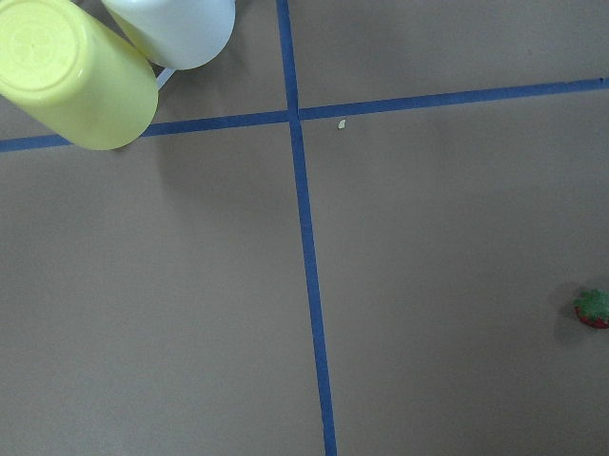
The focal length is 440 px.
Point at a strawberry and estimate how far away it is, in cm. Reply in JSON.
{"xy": [593, 303], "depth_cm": 35.8}
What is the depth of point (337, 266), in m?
0.372
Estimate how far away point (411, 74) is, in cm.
37.1
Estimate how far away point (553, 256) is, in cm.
37.7
